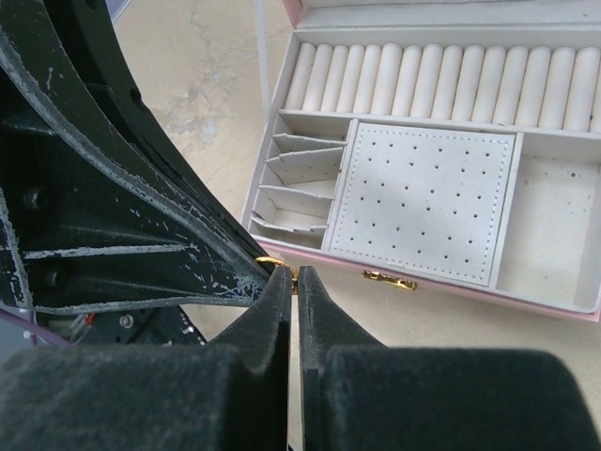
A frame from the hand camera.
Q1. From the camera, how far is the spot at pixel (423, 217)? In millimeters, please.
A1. The depth is 261 mm.

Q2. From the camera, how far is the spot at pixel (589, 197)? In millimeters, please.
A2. The depth is 257 mm.

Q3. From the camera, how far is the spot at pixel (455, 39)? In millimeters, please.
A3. The depth is 279 mm.

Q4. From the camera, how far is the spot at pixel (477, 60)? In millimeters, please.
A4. The depth is 275 mm.

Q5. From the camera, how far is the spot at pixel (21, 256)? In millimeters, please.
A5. The depth is 121 mm.

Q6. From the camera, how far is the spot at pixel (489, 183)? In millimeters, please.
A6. The depth is 250 mm.

